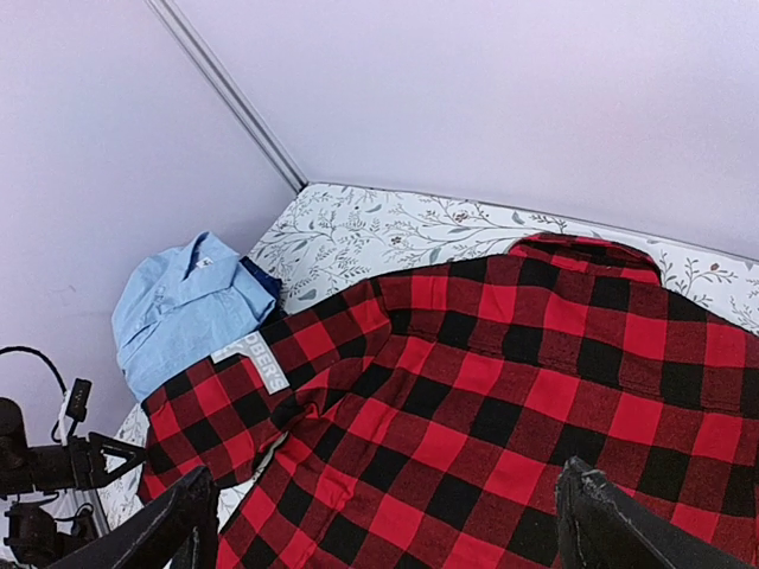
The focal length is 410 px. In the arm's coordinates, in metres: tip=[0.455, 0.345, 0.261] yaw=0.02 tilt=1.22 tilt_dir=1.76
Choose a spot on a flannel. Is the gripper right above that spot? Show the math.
Flannel: at (448, 384)
Spot straight below the gripper: (525, 540)
Offset right in the picture ≈ -0.049 m
Offset up in the picture ≈ 0.158 m
Picture right, in the arm's axes = (cos(yaw), sin(yaw)) = (cos(0.02), sin(0.02)) = (1.000, 0.020)
Picture up, in the arm's axes = (-sin(yaw), cos(yaw)) = (-0.020, 1.000)
Move = offset right * picture right + offset up * picture up = -0.049 * (1.000, 0.020) + 0.158 * (-0.020, 1.000) = (-0.052, 0.157) m
Goal = tip + move = (0.455, 0.345) + (-0.052, 0.157) = (0.403, 0.502) m
Length of the move = sqrt((-0.052)^2 + 0.157^2) = 0.165 m
Lined up (within 0.02 m)? 0.165 >= 0.02, so no
